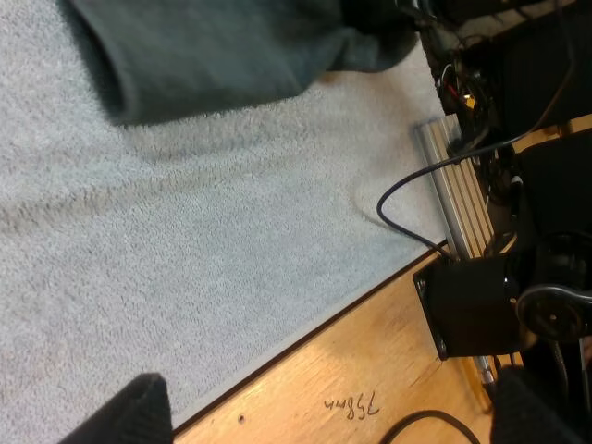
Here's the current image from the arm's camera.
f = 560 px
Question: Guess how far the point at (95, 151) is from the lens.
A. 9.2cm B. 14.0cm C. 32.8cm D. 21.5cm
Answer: C. 32.8cm

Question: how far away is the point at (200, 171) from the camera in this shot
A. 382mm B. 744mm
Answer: A. 382mm

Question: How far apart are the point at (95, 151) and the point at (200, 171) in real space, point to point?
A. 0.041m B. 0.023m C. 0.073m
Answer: C. 0.073m

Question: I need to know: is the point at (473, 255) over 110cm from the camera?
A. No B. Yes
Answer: A. No

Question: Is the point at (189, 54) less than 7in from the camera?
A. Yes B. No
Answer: B. No

